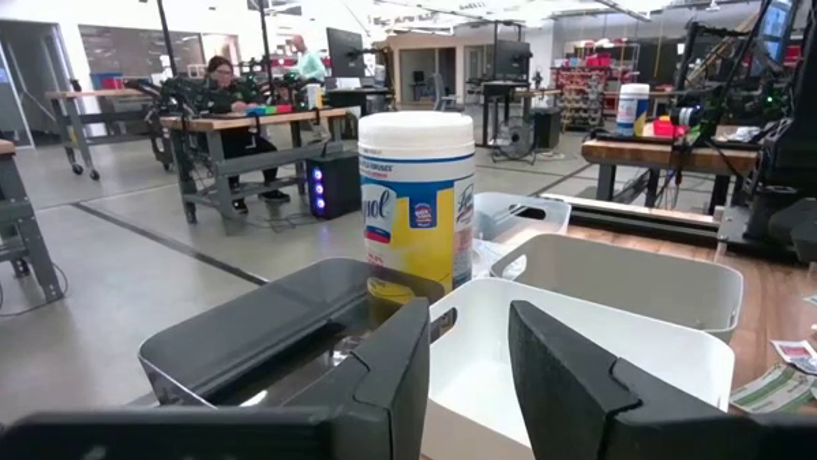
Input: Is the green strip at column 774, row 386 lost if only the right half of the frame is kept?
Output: no
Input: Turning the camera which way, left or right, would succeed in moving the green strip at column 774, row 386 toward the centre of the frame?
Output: right
